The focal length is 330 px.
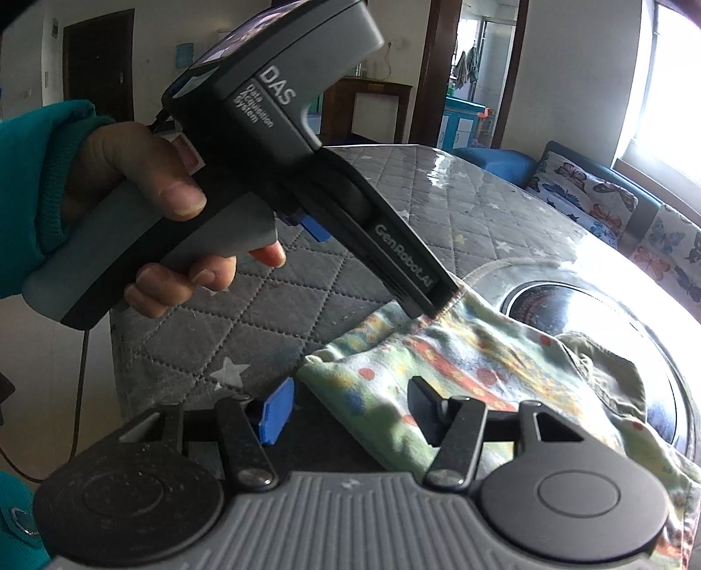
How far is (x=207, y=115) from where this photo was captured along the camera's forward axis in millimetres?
90

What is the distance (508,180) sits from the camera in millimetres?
1441

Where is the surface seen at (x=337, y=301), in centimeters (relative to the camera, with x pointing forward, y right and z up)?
(25.2, -1.0, 0.1)

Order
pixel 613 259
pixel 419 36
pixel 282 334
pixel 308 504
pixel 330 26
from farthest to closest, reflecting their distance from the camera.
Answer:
pixel 419 36, pixel 613 259, pixel 282 334, pixel 330 26, pixel 308 504

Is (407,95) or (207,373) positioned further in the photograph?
(407,95)

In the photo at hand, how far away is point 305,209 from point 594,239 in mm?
562

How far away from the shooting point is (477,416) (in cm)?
8.0

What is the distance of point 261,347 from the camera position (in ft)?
0.69

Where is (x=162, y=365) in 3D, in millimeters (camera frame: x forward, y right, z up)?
(186, -124, -41)

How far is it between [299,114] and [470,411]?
0.12 metres

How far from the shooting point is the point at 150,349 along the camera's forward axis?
194mm

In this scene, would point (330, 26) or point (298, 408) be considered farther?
point (298, 408)

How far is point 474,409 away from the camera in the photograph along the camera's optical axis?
85 mm

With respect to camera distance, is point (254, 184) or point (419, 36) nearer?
point (254, 184)

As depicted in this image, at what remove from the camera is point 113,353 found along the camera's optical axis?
0.19 meters

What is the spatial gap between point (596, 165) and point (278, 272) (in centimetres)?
193.8

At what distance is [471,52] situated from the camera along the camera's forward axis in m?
2.92

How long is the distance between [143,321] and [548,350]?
30.5 cm

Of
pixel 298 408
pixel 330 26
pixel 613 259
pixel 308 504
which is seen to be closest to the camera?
pixel 308 504

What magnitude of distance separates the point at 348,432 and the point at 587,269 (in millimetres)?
399

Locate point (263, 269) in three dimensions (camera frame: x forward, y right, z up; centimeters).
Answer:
(27.3, -7.5, 2.9)

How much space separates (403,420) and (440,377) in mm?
45

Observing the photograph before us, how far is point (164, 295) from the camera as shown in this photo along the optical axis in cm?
13.2
